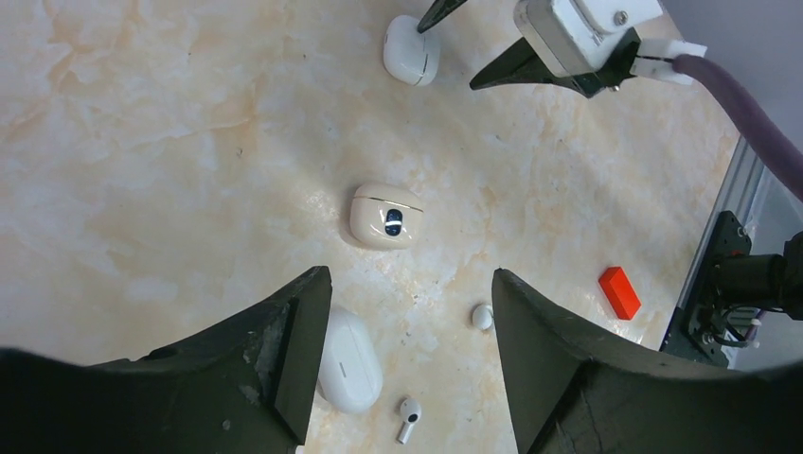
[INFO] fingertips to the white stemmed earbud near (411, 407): 17.6 centimetres.
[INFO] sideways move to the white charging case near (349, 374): Left 3.7 centimetres.
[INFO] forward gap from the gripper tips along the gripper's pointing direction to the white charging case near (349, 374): 1.4 centimetres.
